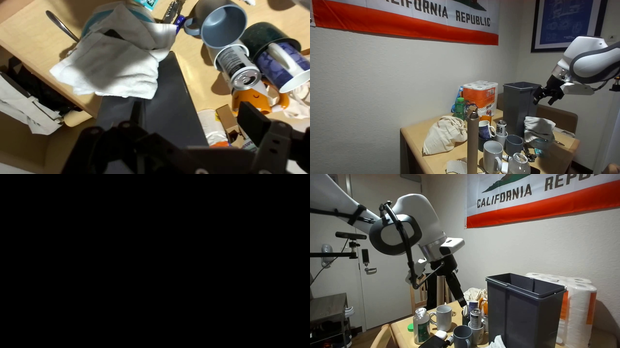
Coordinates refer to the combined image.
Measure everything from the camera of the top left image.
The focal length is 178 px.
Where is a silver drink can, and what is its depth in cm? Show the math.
Pixel: (239, 66)
Edges: (228, 47), (249, 88)
Size in pixels = sqrt((249 - 228)^2 + (88 - 47)^2) = 46 px
Actual size ≈ 9.8 cm
Depth = focal length * actual size / size in pixels = 178 * 9.8 / 46 = 37.9 cm
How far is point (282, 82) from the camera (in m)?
0.363
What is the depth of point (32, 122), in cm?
94.1
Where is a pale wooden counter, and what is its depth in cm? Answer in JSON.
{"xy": [36, 41], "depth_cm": 42.9}
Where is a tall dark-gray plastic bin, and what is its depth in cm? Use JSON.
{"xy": [167, 113], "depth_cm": 32.3}
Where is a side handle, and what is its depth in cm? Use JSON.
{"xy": [193, 31], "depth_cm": 35.6}
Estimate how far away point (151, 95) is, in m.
0.359
